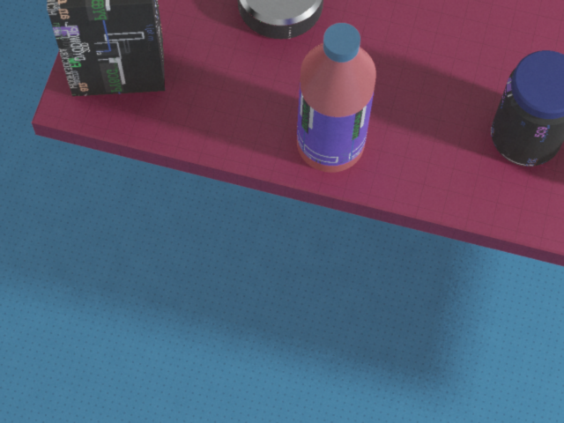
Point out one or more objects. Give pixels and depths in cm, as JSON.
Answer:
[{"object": "box", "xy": [109, 45], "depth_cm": 116.4}, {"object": "jar", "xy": [531, 110], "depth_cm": 113.0}]

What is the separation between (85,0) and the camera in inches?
43.47

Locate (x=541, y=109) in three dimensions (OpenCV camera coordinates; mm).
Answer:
(226, -88, 1124)

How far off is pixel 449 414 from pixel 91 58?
0.851 m

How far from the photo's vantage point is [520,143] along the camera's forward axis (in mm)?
1182

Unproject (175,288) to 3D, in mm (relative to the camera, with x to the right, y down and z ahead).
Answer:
(-153, 111, 1865)

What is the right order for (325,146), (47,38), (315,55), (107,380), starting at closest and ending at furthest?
1. (315,55)
2. (325,146)
3. (107,380)
4. (47,38)

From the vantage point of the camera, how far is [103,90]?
1.240 meters

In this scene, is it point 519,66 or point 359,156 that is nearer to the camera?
point 519,66

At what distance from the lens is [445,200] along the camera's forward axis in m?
1.211

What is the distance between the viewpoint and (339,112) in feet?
3.631

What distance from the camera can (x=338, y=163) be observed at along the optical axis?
3.949 ft

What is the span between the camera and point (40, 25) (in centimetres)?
203.1

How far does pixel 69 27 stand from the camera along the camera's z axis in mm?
1131

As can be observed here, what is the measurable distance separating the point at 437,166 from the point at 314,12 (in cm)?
19.2

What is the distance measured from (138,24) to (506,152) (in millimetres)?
361

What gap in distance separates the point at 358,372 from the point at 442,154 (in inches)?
25.84

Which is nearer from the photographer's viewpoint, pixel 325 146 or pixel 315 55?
pixel 315 55
